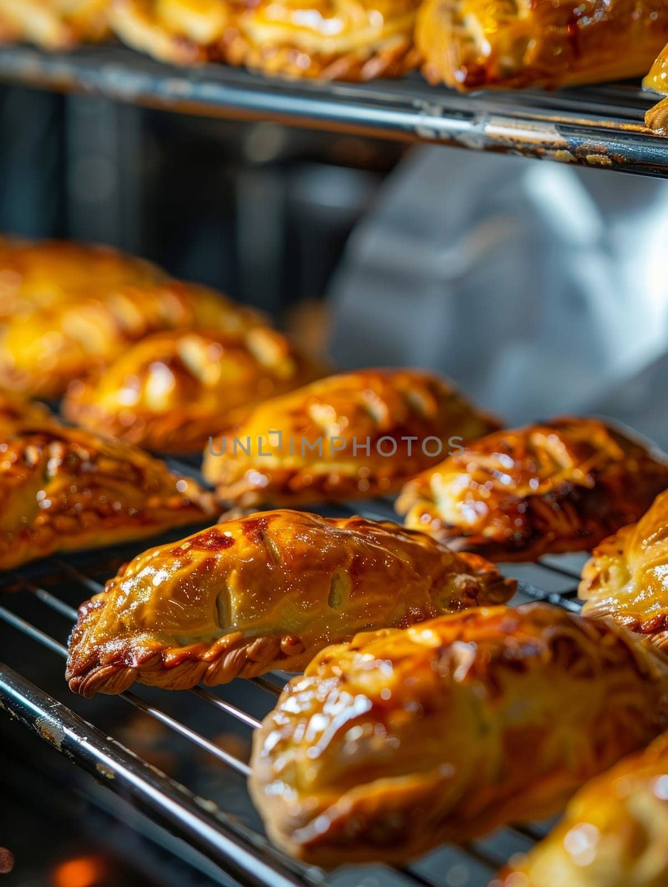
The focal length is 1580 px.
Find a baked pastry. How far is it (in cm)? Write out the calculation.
Pixel: (265, 600)
Edge pixels: (70, 642), (489, 564)
Size in the image = sqrt((489 - 70)^2 + (642 - 564)^2) = 426 px
Real size ≈ 13.5 cm
Distance = focal length * real size / size in the image = 1580 * 13.5 / 426 = 50.1 cm
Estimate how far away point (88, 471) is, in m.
0.617
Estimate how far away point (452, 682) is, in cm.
42.5
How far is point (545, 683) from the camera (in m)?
0.428
